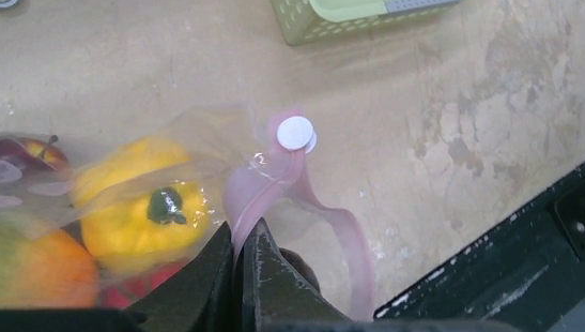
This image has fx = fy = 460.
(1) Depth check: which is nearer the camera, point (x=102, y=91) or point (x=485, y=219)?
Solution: Between point (x=102, y=91) and point (x=485, y=219), the one closer to the camera is point (x=102, y=91).
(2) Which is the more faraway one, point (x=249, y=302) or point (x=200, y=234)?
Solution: Between point (x=200, y=234) and point (x=249, y=302), the one that lies farther from the camera is point (x=200, y=234).
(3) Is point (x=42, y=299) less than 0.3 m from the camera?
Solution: Yes
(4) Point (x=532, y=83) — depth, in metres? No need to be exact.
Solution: The camera is separated from point (x=532, y=83) by 0.53 m.
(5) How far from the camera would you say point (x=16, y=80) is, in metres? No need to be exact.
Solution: Along the camera's viewing axis, point (x=16, y=80) is 0.34 m out.
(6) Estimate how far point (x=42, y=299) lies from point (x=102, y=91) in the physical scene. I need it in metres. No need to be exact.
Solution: The real-world distance between point (x=102, y=91) and point (x=42, y=299) is approximately 0.19 m.
